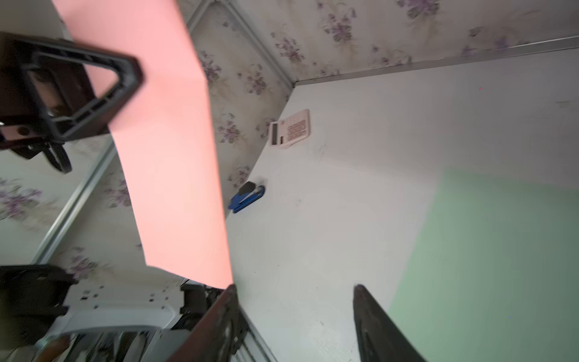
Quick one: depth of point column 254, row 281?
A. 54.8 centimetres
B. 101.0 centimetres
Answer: A. 54.8 centimetres
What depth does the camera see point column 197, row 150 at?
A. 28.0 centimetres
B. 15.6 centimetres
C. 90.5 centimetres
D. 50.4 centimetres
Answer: B. 15.6 centimetres
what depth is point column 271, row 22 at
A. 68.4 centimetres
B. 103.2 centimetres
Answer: A. 68.4 centimetres
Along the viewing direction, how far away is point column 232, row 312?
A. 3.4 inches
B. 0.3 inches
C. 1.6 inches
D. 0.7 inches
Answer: A. 3.4 inches
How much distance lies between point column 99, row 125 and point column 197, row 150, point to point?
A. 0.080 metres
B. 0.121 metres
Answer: A. 0.080 metres
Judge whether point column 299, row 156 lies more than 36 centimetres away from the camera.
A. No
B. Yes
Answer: B. Yes
